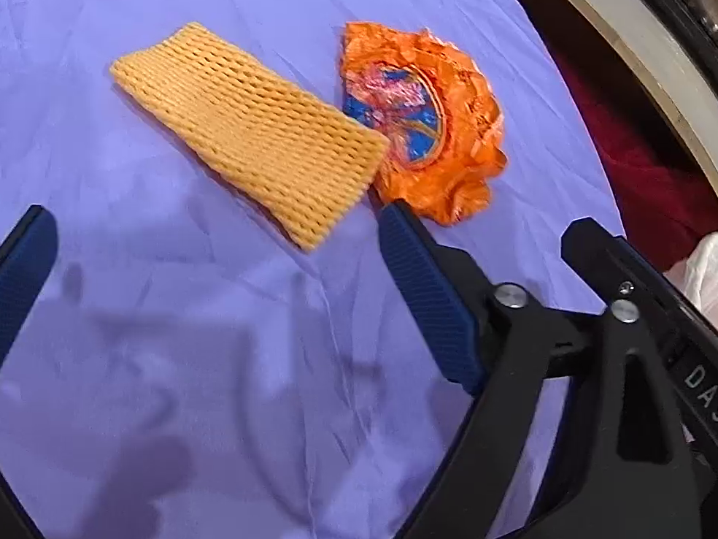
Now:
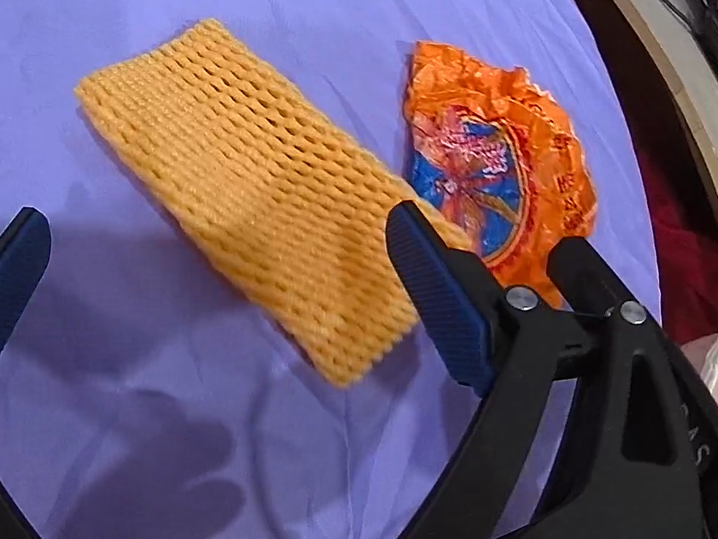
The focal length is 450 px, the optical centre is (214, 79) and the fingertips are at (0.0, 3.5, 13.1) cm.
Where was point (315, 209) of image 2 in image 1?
[275, 131]
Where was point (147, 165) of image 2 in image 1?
[160, 106]
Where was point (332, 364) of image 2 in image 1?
[301, 228]
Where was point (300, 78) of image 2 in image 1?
[257, 53]
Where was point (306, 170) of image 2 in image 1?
[266, 108]
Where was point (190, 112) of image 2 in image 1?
[185, 78]
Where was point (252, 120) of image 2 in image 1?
[226, 80]
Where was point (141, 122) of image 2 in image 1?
[154, 83]
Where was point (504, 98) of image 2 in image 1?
[411, 49]
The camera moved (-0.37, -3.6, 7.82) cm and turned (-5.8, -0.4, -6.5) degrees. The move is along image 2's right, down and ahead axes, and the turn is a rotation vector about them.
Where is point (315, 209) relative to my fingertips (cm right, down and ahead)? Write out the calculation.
Same point in image 1: (275, 131)
Lens distortion: small
Without the rotation = (275, 131) rotated by (5.8, 0.4, 6.5) degrees = (274, 92)
Disparity in y = 92 - 209 = -117 px
Pixels from centre = 92 - 79 = 13 px
Depth = (focal length · move down - pixels from centre · move ahead) / disparity = (450 · (-3.6) - 13 · 7.82) / (-117) = (-1620 - 101.66) / (-117) = -1721.66 / (-117) = 14.7 cm
Right of the camera ≈ 3.5 cm
Down from the camera ≈ 4.5 cm
From the fingertips = (right, down, depth) - fingertips = (3.5, 4.5, 14.7) - (0.0, 3.5, 13.1) = (3.5, 1.0, 1.6) cm
Between the fingers? maybe
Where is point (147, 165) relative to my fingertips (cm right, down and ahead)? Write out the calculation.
Same point in image 1: (160, 106)
Lens distortion: small
Without the rotation = (160, 106) rotated by (5.8, 0.4, 6.5) degrees = (163, 54)
Disparity in y = 54 - 165 = -111 px
Pixels from centre = 54 - 79 = -25 px
Depth = (focal length · move down - pixels from centre · move ahead) / disparity = (450 · (-3.6) - (-25) · 7.82) / (-111) = (-1620 - (-195.5)) / (-111) = -1424.5 / (-111) = 12.8 cm
Right of the camera = (x - centre x) · depth / focal length = (147 - 214) · 12.8 / 450 = -1.9 cm
Down from the camera = (y - centre y) · depth / focal length = (165 - 79) · 12.8 / 450 = 2.4 cm
From the fingertips = (right, down, depth) - fingertips = (-1.9, 2.4, 12.8) - (0.0, 3.5, 13.1) = (-1.9, -1.1, -0.3) cm
Between the fingers? yes
